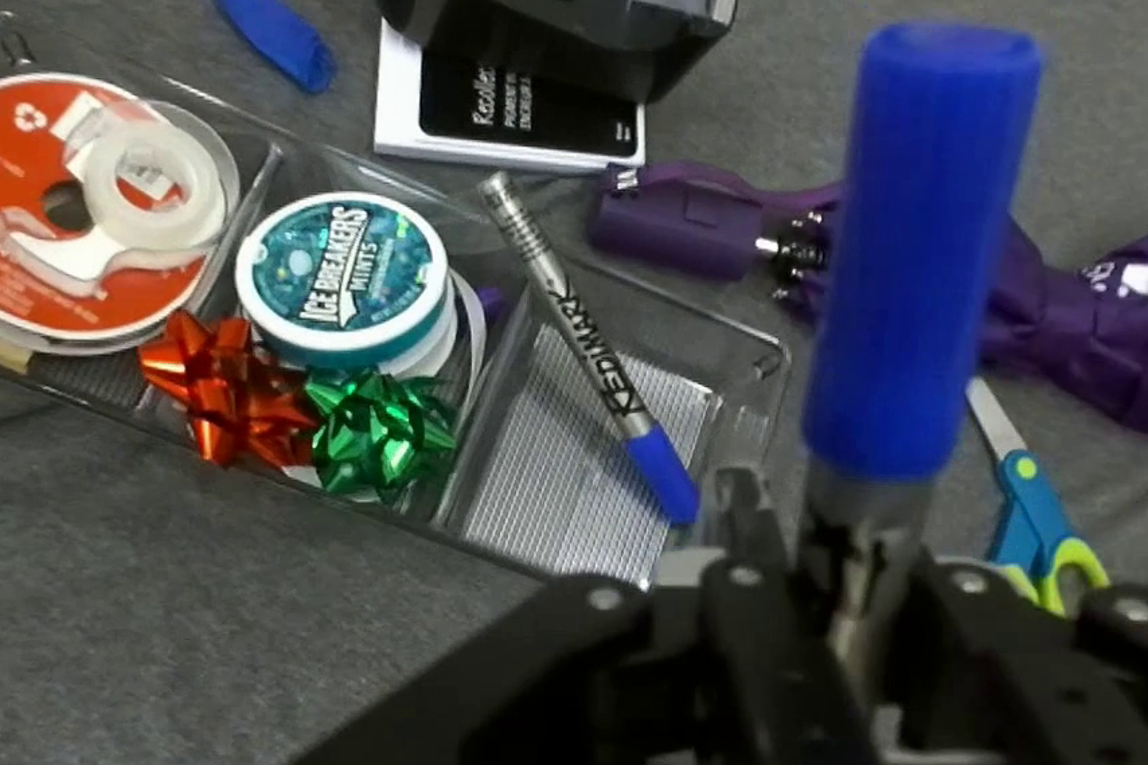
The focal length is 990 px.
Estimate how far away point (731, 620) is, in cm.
11.4
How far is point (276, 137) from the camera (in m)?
0.431
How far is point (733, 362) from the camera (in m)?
0.465
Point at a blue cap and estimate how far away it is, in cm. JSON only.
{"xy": [949, 75], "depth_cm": 10.0}
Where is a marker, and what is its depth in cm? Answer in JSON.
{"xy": [651, 452], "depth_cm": 41.1}
